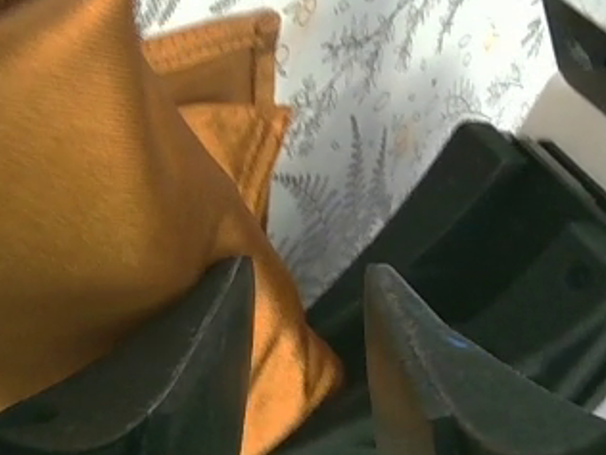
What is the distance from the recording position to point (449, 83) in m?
0.307

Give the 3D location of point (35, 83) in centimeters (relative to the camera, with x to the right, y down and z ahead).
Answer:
(-3.5, -1.9, 9.7)

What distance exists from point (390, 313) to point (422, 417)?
0.036 m

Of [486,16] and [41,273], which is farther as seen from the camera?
[486,16]

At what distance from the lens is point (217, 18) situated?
0.174 m

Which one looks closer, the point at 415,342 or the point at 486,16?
the point at 415,342

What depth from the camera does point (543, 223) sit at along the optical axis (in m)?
0.205

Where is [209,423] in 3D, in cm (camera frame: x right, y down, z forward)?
(-1.1, 2.3, 9.1)

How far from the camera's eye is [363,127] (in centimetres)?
25.6

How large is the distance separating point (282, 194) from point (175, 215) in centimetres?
10.8

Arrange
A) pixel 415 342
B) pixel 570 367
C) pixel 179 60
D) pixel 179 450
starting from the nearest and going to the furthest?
1. pixel 179 450
2. pixel 415 342
3. pixel 179 60
4. pixel 570 367

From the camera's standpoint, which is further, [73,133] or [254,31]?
[254,31]

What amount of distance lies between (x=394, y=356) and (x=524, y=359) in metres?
0.101

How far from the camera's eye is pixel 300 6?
0.199 m

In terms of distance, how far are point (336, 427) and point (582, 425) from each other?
129 millimetres

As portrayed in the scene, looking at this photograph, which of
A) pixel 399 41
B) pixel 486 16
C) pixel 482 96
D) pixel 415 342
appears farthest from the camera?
pixel 482 96

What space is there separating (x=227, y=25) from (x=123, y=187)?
0.079m

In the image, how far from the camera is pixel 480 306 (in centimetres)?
20.5

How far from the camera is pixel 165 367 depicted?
91 mm

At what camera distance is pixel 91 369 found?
3.57 inches

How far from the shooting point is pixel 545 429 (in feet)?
0.229

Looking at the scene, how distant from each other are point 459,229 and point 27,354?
0.132 metres

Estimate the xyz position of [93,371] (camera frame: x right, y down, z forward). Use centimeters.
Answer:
(-2.5, 1.7, 9.1)
